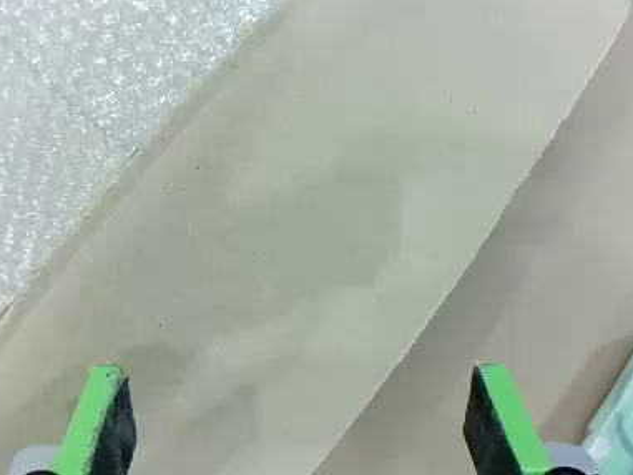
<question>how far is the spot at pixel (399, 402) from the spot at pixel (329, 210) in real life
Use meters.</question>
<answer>0.110 meters.</answer>
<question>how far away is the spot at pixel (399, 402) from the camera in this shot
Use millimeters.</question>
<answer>252 millimeters.</answer>
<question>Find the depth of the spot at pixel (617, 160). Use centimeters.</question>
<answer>28.6 centimeters.</answer>
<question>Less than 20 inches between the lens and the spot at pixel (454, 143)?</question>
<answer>Yes.</answer>
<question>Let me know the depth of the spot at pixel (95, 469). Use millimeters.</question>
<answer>104 millimeters.</answer>
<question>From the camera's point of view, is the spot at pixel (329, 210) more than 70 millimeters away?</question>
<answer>Yes.</answer>
